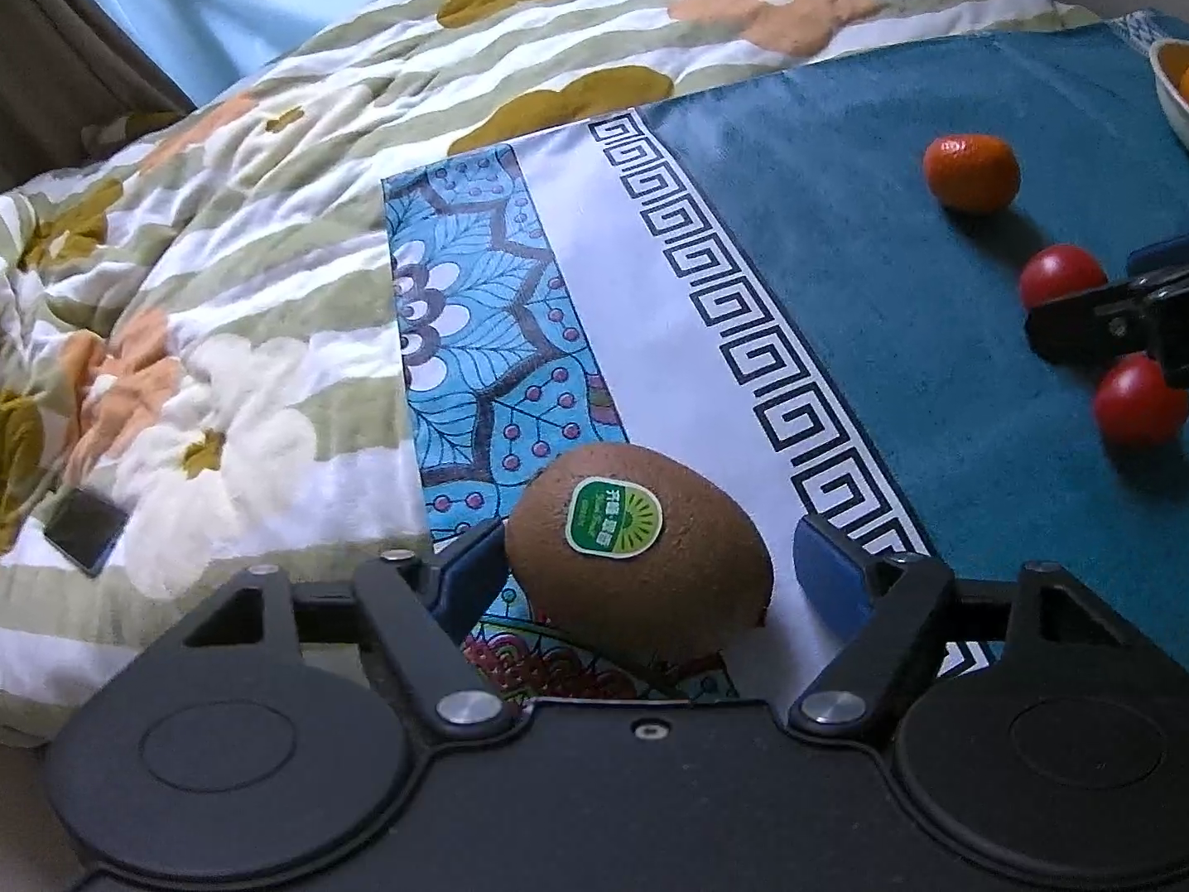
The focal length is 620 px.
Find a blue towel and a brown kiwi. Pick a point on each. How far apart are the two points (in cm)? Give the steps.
Blue towel: at (870, 247), depth ≈ 21.4 cm
Brown kiwi: at (638, 553), depth ≈ 12.1 cm
Difference across the image ≈ 12.0 cm
Depth difference = 21.4 - 12.1 = 9.3 cm
Total distance = √(difference across the image² + depth difference²) = √(12.0² + 9.3²) = 15.2 cm
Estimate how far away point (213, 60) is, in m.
1.015
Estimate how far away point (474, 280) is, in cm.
22.8
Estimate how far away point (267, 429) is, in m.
0.442
